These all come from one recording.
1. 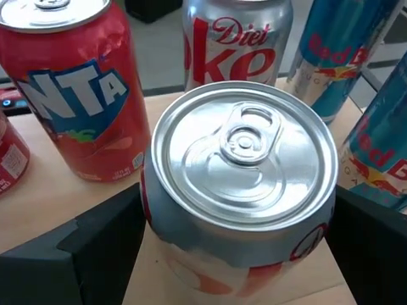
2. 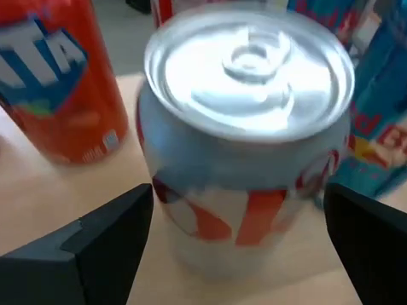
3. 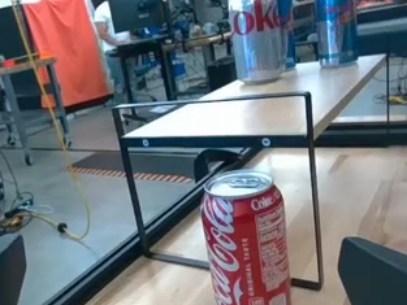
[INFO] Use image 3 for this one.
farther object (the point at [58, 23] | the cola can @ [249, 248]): point at [58, 23]
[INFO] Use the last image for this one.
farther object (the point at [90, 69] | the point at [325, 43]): point at [90, 69]
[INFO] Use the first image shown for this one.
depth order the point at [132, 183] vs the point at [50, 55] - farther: point at [132, 183]
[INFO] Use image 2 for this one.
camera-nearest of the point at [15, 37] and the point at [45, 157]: point at [15, 37]
